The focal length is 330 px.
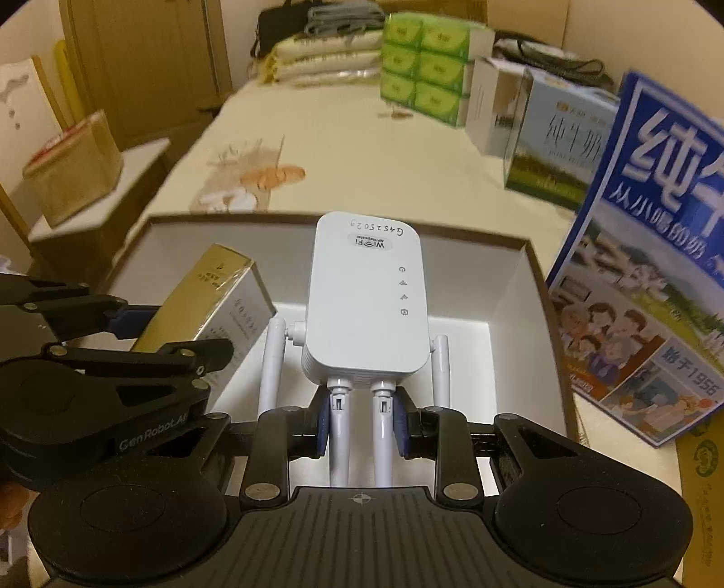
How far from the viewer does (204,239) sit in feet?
0.923

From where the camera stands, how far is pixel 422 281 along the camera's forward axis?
0.482 ft

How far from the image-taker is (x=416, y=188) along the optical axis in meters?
0.498

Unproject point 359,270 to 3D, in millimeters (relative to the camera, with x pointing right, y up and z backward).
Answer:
(0, 18, -143)

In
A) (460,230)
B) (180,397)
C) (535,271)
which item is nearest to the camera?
(180,397)

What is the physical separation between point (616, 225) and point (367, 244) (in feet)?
0.567

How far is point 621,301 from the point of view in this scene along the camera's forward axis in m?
0.200

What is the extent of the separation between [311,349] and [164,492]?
0.078m

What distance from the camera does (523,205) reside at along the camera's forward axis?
48.3 cm

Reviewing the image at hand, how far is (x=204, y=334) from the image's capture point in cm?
16.3

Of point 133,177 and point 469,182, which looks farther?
point 133,177

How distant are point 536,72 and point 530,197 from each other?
0.221 meters

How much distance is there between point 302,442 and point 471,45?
747 millimetres

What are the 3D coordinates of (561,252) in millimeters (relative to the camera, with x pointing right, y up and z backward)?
(152, 45, -219)

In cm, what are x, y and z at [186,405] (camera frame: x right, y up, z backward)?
(-6.2, -3.4, -10.8)

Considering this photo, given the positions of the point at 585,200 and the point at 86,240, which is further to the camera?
the point at 86,240

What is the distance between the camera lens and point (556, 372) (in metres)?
0.186

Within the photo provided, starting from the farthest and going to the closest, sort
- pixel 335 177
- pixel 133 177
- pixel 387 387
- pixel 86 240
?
pixel 133 177
pixel 86 240
pixel 335 177
pixel 387 387

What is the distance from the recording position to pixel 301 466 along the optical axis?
0.802 feet

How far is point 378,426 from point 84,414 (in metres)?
0.100

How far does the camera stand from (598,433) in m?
0.259

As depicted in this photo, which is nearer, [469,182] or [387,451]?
[387,451]

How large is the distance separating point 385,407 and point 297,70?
105.8 cm
